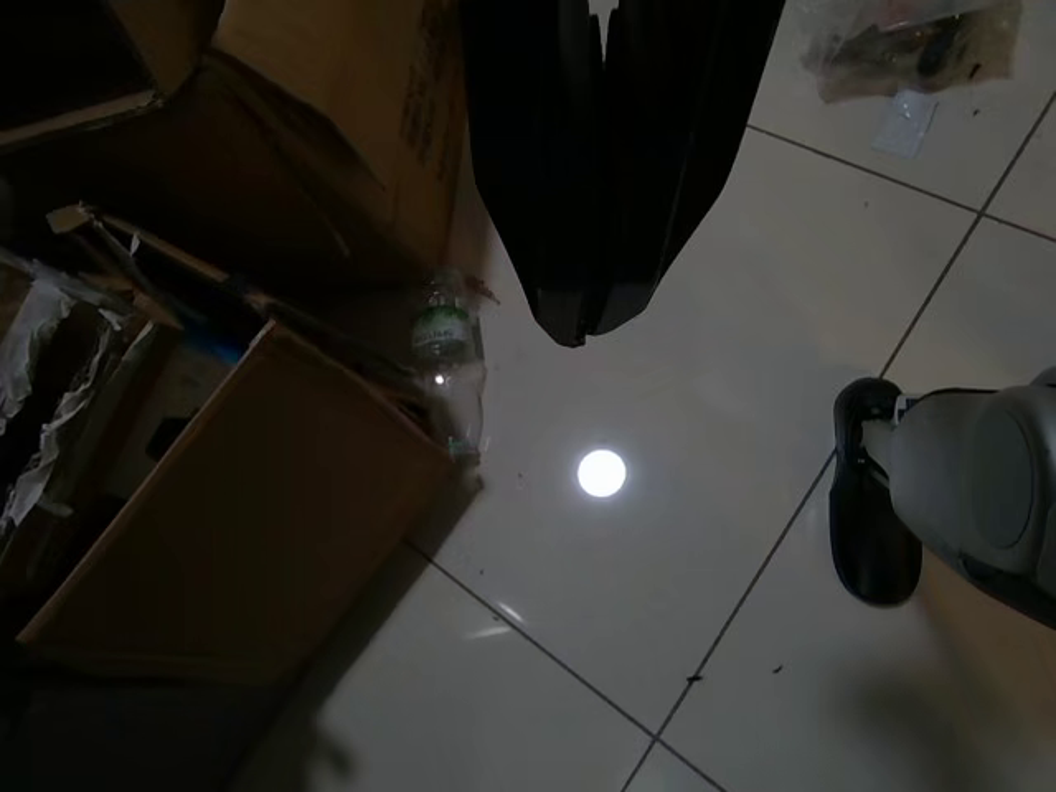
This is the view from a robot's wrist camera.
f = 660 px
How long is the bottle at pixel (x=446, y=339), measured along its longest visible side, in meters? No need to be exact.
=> 0.20m
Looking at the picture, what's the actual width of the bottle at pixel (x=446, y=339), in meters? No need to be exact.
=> 0.07m
